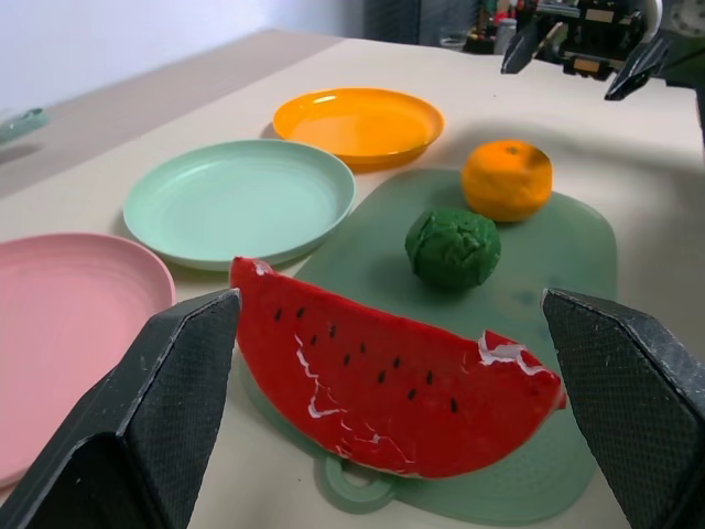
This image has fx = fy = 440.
What's the camera's distance to the point at (x=198, y=202)? Roughly is fine.
=> 0.38 m.
What's the camera's distance to the point at (x=223, y=343)? Roughly is fine.
=> 0.09 m.
What's the camera's distance to the point at (x=324, y=235)? Roughly is fine.
=> 0.32 m.
What's the camera's distance to the point at (x=472, y=220)? Roughly is fine.
=> 0.27 m.
What's the camera's distance to the point at (x=7, y=354)? Roughly is fine.
=> 0.25 m.
